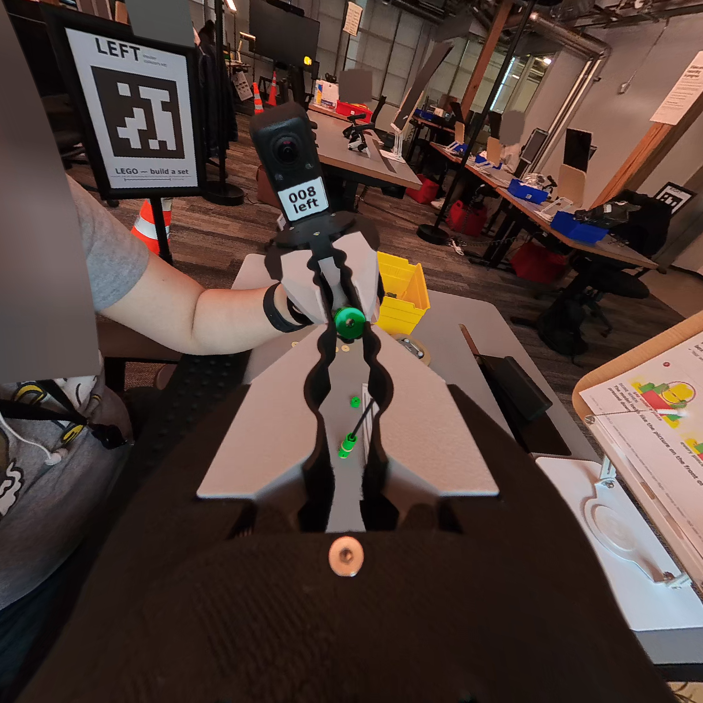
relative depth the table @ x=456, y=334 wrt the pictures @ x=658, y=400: 37.8 cm
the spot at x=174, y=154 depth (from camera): 72.2 cm
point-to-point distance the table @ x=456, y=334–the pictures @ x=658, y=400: 41.2 cm
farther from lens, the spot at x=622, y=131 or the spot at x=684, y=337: The spot at x=622, y=131
